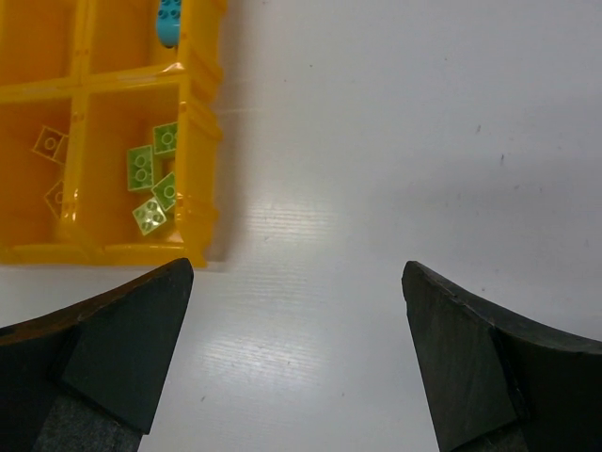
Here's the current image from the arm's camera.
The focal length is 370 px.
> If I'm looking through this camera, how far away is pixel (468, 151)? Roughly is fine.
Depth: 35 cm.
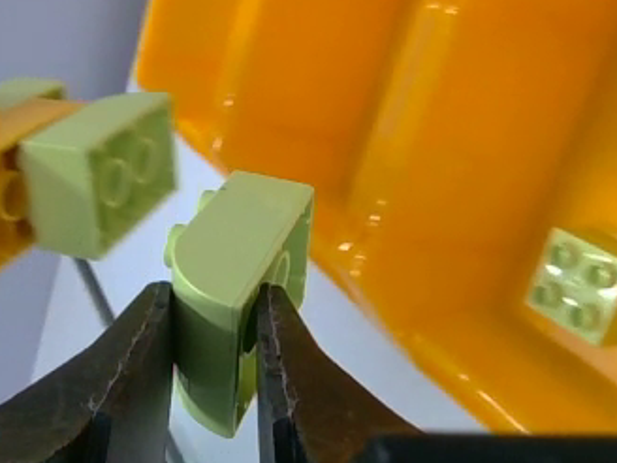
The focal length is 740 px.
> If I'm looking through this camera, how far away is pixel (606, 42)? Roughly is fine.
Depth: 27 cm.
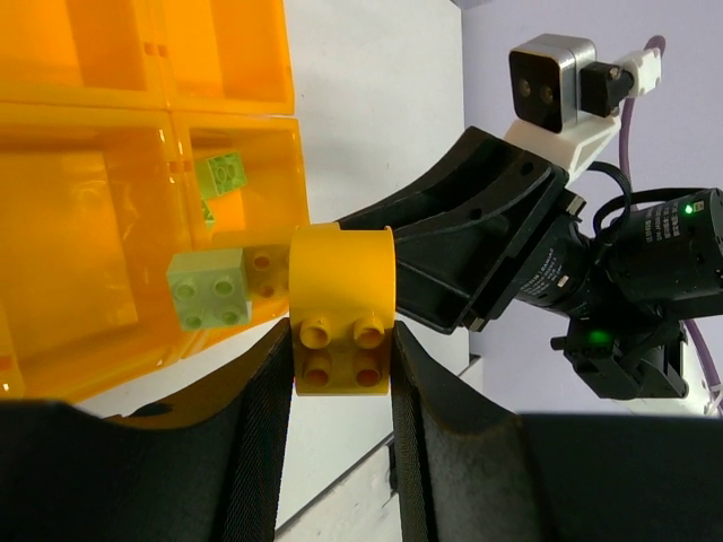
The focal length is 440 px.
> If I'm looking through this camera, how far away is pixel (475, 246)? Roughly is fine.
Depth: 23 cm.
